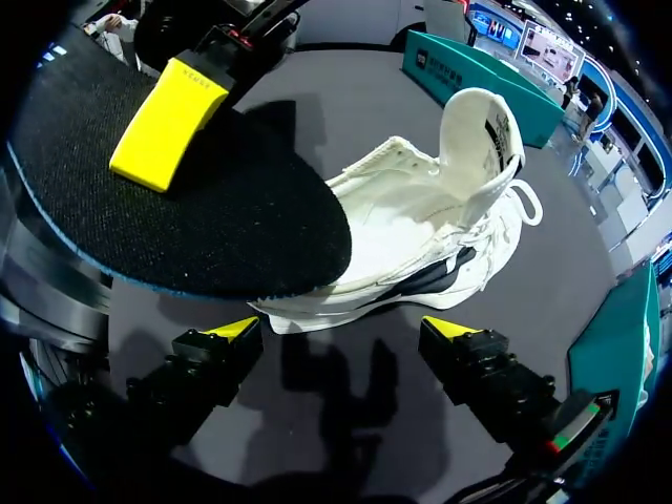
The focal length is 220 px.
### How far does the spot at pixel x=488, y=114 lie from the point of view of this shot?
8.0 cm

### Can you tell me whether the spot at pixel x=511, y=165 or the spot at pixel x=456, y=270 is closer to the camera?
The spot at pixel x=511, y=165

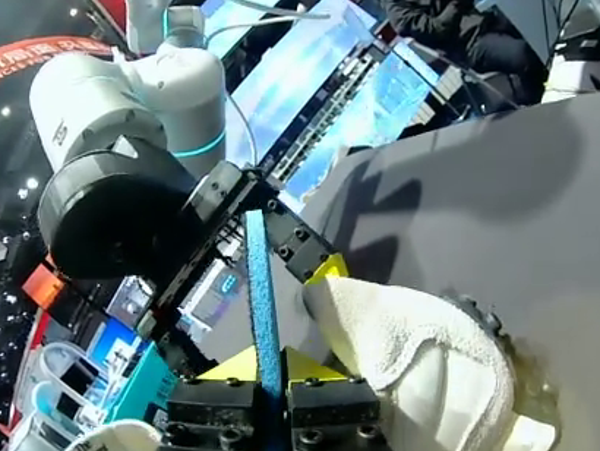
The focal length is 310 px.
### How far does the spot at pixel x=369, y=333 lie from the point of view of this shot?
10.4 cm

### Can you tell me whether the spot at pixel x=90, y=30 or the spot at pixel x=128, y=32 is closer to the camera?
The spot at pixel x=128, y=32

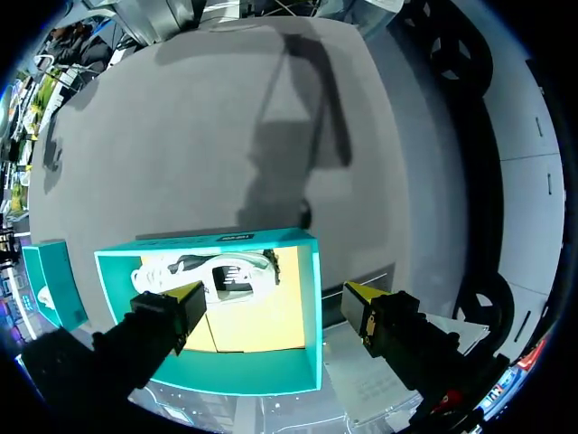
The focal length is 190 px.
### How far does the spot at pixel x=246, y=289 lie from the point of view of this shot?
31.2 cm

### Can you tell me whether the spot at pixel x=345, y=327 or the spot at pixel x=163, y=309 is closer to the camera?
The spot at pixel x=163, y=309

